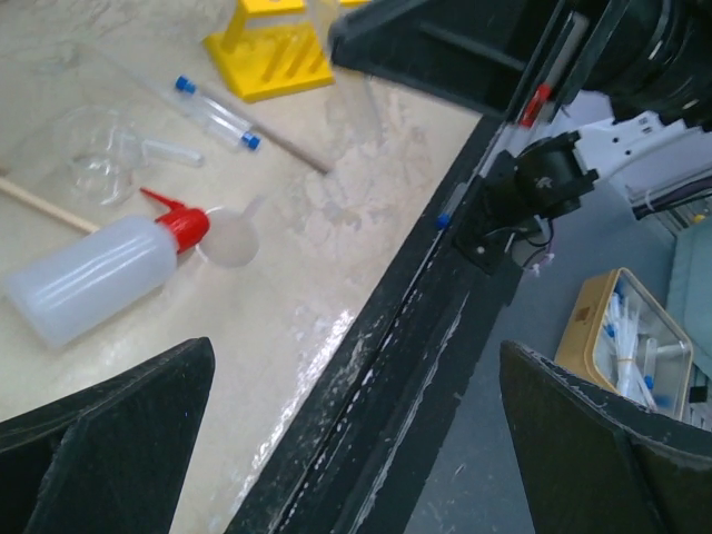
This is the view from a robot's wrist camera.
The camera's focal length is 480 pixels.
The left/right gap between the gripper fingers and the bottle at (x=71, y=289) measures 20 cm to the left.
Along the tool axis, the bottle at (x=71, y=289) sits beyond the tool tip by 13 cm.
